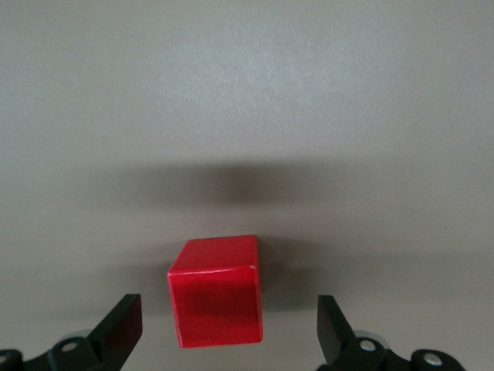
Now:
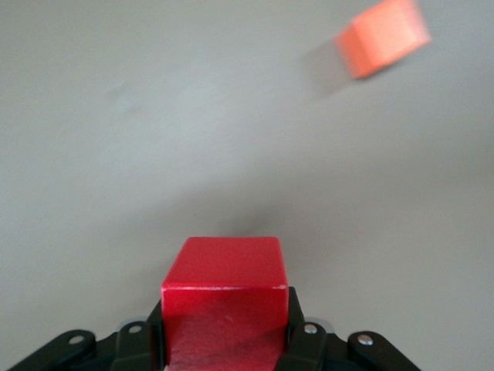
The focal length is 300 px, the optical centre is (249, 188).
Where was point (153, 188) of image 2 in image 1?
[257, 125]
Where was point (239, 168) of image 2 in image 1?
[397, 141]
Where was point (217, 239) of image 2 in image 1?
moved
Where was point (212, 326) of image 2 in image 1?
moved
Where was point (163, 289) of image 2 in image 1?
moved
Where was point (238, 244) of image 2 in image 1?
moved
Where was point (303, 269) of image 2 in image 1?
[418, 320]
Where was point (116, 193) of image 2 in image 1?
[201, 111]
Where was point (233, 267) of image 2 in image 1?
moved
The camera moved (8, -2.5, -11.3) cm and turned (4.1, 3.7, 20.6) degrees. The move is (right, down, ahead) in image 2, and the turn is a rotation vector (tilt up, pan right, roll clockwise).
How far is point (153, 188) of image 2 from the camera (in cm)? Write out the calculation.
Same point in image 1: (257, 125)
Lens distortion: small
Corrected for the turn = (257, 125) rotated by (-4.1, -3.7, -20.6) degrees = (219, 151)
Parallax in x = 219 - 153 = 66 px
Pixels from centre = 219 - 249 = -30 px
Depth = (focal length * move right - pixels from centre * move ahead) / parallax = (300 * 8 - (-30) * (-11.3)) / 66 = (2400 - 339) / 66 = 2061 / 66 = 31.2 cm
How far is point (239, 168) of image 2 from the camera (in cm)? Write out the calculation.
Same point in image 1: (397, 141)
Lens distortion: small
Corrected for the turn = (397, 141) rotated by (-4.1, -3.7, -20.6) degrees = (351, 120)
Parallax in x = 351 - 239 = 112 px
Pixels from centre = 351 - 249 = 102 px
Depth = (focal length * move right - pixels from centre * move ahead) / parallax = (300 * 8 - 102 * (-11.3)) / 112 = (2400 - (-1152.6)) / 112 = 3552.6 / 112 = 31.7 cm
